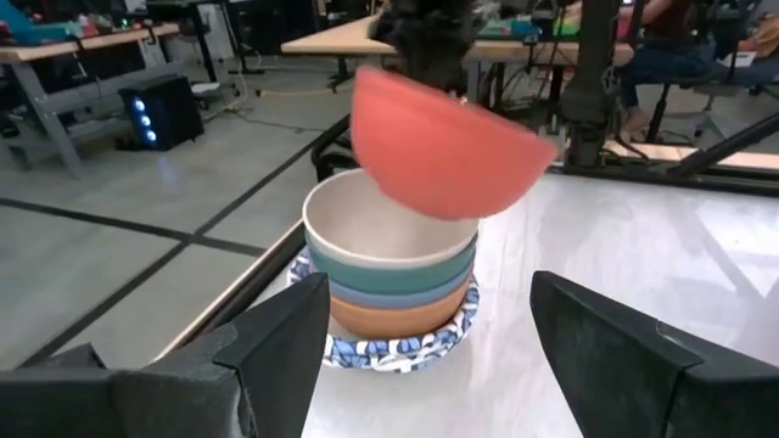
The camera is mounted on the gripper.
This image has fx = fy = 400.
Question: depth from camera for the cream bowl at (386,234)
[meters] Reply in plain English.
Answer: Approximately 0.414 metres.

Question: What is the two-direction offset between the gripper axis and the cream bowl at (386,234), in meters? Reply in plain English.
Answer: It's 0.019 metres to the left and 0.097 metres down in the gripper's frame.

